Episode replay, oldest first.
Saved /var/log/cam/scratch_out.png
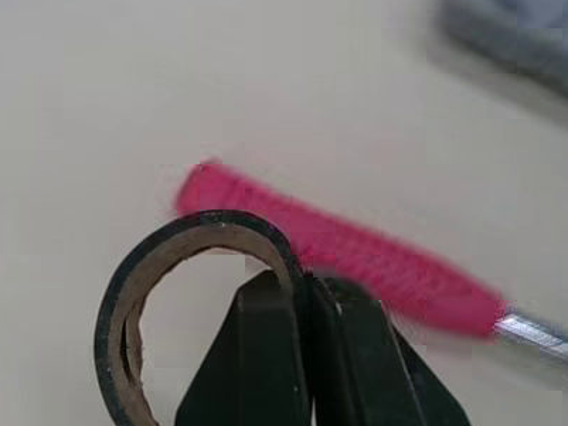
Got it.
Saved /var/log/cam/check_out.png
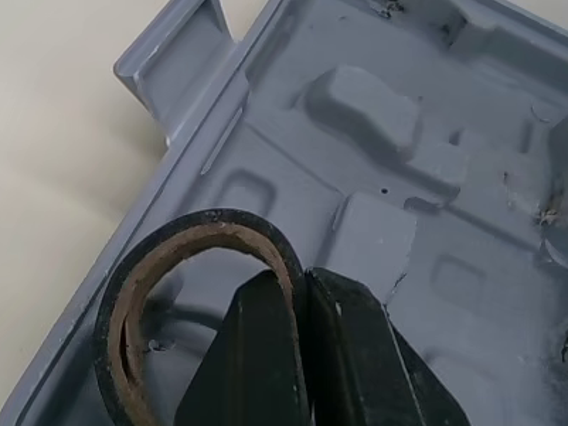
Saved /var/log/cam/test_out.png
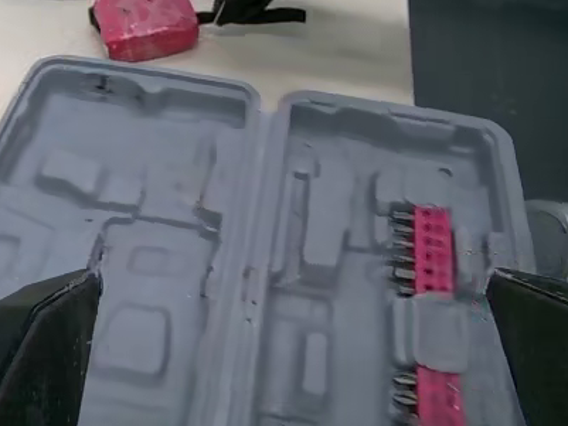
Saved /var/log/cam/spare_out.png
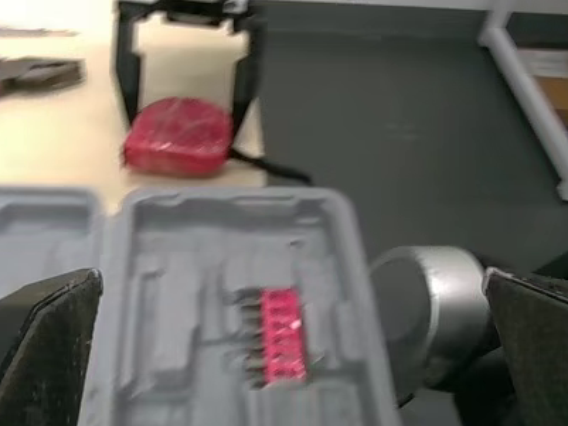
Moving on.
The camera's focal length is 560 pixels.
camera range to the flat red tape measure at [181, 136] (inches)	12.5
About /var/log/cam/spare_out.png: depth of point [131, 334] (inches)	9.2
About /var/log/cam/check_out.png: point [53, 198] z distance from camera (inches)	5.4
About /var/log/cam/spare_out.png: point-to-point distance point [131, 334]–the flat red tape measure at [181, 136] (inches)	5.0
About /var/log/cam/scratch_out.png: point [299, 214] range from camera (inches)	7.0
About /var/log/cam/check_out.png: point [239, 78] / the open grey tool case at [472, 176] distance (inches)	2.9
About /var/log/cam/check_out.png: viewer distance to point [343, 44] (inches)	7.5
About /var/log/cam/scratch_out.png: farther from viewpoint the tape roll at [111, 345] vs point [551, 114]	point [551, 114]
